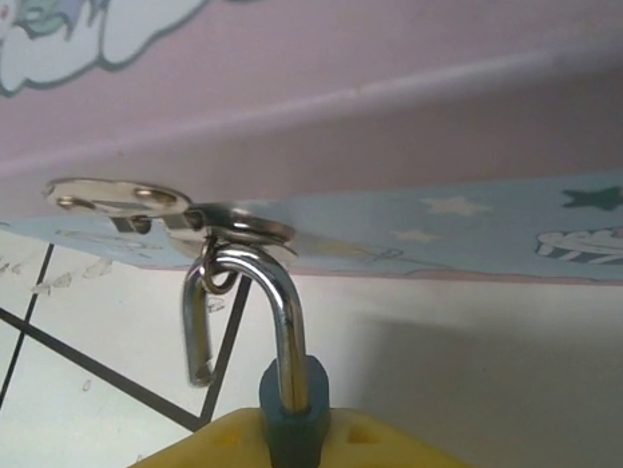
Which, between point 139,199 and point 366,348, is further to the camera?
point 366,348

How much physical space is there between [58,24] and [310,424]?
0.07 meters

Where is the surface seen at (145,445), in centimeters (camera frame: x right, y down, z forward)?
(-4.5, 5.7, 13.9)

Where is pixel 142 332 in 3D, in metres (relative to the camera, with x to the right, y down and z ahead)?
(-0.049, 0.029, 0.151)

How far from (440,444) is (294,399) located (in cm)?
3.5

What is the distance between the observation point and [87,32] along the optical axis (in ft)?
0.20

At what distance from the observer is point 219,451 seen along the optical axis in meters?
0.07

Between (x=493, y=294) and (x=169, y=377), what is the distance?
0.288 feet

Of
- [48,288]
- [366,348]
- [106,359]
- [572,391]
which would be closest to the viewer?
[572,391]

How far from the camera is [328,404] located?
0.273ft

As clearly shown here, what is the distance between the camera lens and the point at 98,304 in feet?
0.55

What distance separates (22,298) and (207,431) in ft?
0.49

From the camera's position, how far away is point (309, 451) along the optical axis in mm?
75

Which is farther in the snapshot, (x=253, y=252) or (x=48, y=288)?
(x=48, y=288)

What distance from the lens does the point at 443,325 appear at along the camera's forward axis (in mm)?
103

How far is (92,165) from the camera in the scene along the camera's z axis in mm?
59

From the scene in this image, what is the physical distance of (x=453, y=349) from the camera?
0.10 m
